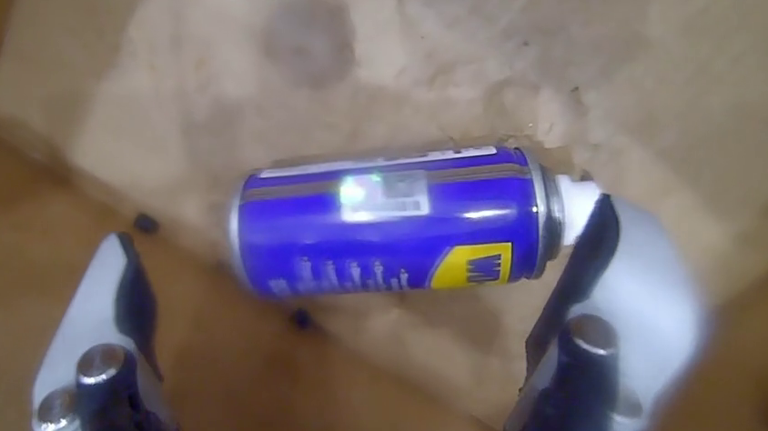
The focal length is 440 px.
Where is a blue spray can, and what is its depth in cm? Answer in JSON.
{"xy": [393, 229], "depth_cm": 12.7}
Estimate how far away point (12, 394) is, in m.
0.115
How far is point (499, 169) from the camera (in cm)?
12.7
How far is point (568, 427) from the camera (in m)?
0.064
